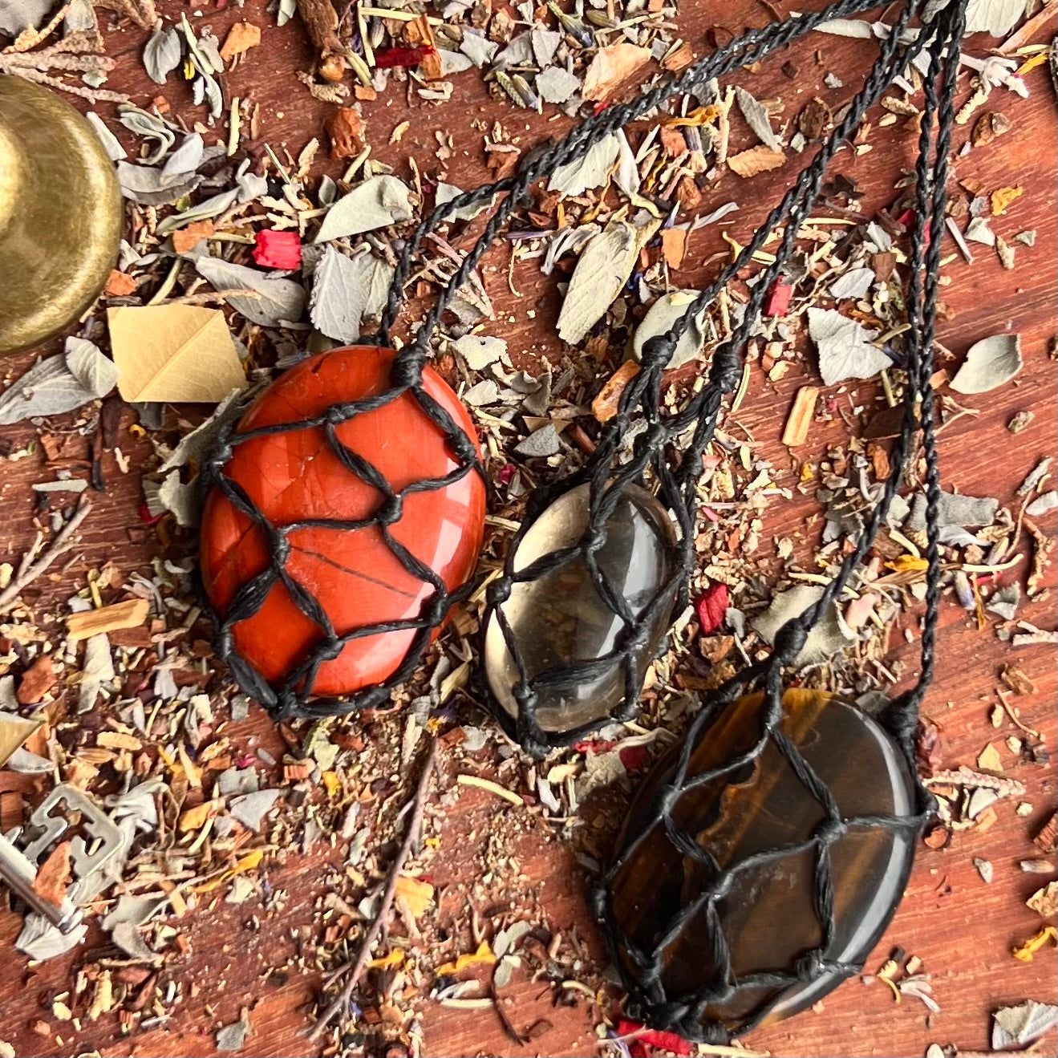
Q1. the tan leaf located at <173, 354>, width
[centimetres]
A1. 1.0 cm

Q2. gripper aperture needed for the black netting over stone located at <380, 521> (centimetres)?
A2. 2.7 cm

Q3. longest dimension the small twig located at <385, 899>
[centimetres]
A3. 3.3 cm

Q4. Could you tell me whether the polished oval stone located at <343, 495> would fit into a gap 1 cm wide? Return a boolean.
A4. false

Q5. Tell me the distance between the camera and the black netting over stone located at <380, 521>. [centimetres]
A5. 15.4 cm

